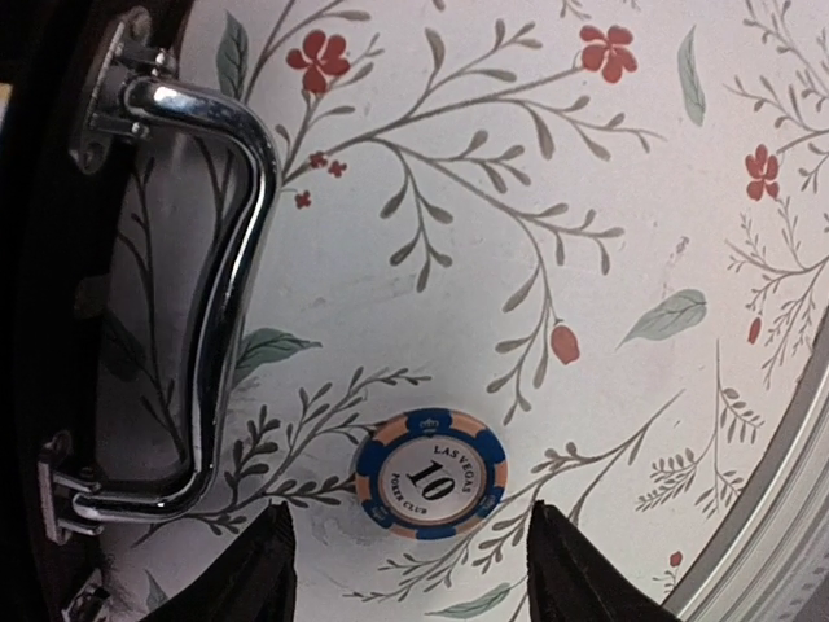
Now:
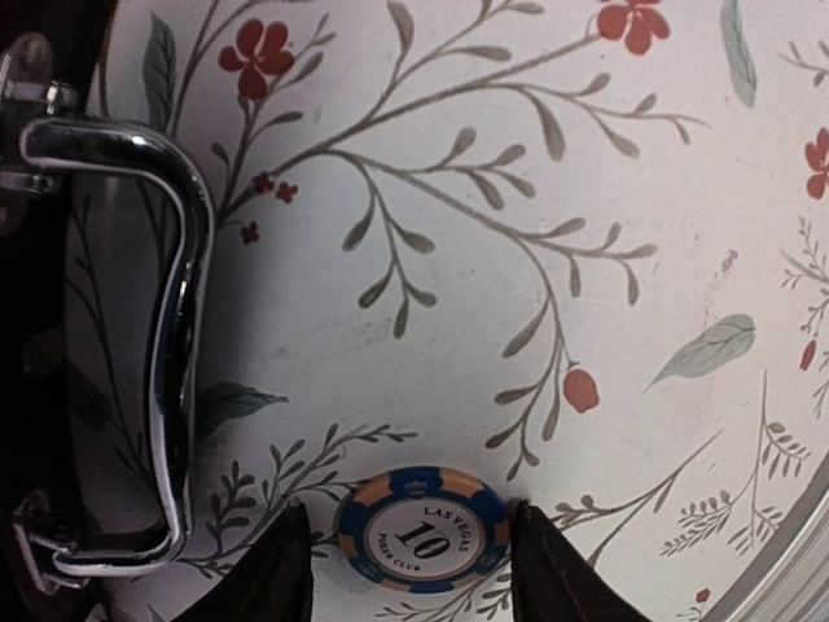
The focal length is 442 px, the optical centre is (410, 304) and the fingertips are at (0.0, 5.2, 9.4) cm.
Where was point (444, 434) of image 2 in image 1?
[453, 378]
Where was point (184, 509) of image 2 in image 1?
[211, 453]
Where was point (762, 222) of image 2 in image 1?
[709, 216]
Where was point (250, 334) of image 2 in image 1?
[294, 285]
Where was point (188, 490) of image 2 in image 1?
[218, 433]
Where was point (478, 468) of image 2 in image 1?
[480, 411]
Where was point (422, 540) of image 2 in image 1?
[431, 480]
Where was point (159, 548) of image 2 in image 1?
[182, 493]
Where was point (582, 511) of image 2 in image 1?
[567, 458]
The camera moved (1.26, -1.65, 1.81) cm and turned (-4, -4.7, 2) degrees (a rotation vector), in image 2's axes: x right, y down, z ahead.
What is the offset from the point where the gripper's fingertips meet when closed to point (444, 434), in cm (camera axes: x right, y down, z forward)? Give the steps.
Match in image 1: (453, 378)
Lens distortion: small
With the camera's turn undone = (453, 378) rotated by (4, 4.7, -2) degrees = (491, 345)
Parallax in y = 345 - 434 = -89 px
Pixels from centre = 345 - 304 = 41 px
Depth = (focal length * move down - pixels from centre * move ahead) / parallax = (442 * (-1.65) - 41 * 1.81) / (-89) = (-729.3 - 74.21) / (-89) = -803.51 / (-89) = 9.0 cm
Right of the camera = (x - centre x) * depth / focal length = (444 - 410) * 9.0 / 442 = 0.7 cm
Down from the camera = (y - centre y) * depth / focal length = (434 - 304) * 9.0 / 442 = 2.6 cm
Offset = (right, down, depth) - fingertips = (0.7, 2.6, 9.0) - (0.0, 5.2, 9.4) = (0.7, -2.6, -0.4) cm
Between the fingers? no
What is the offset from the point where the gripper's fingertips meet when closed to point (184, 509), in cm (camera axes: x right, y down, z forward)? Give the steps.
Match in image 1: (211, 453)
Lens distortion: too large to triangulate
Depth by eye ~ 8.5 cm
Right of the camera ~ -5.2 cm
Down from the camera ~ 4.7 cm
Offset = (right, down, depth) - fingertips = (-5.2, 4.7, 8.5) - (0.0, 5.2, 9.4) = (-5.2, -0.5, -0.9) cm
Between the fingers? no
